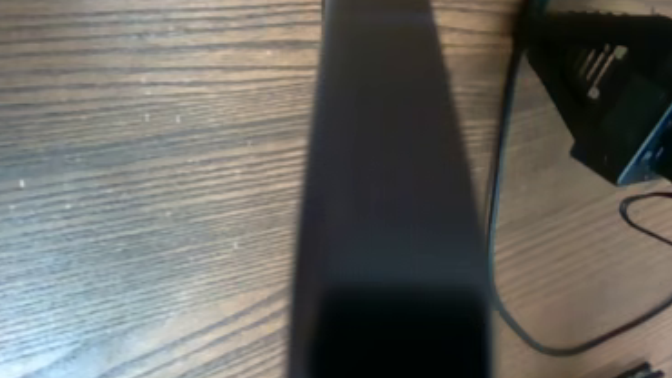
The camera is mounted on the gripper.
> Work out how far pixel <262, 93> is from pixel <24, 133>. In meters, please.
Around 0.097m.
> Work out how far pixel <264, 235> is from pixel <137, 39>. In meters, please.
Around 0.110m.
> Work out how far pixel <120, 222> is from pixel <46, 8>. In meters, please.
Around 0.090m.
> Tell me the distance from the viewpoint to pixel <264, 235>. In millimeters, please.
Around 290mm.
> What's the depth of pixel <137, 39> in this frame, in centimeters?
Around 22.8cm.
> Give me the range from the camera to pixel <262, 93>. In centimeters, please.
Around 26.3cm.
